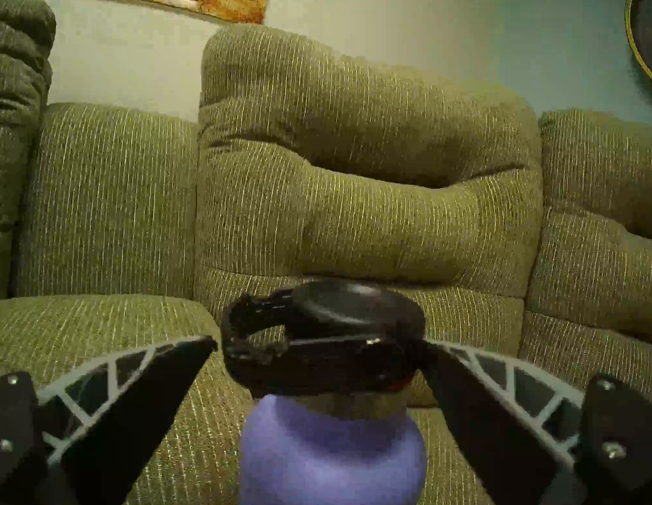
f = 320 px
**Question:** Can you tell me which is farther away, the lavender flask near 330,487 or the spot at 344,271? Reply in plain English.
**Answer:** Comparing the lavender flask near 330,487 with the spot at 344,271, the object at greater depth is the spot at 344,271.

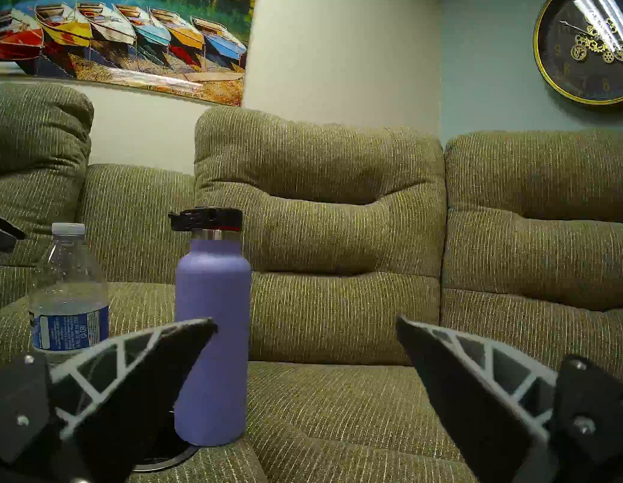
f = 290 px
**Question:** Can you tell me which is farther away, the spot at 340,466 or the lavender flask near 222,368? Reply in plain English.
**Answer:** Comparing the spot at 340,466 with the lavender flask near 222,368, the object at greater depth is the spot at 340,466.

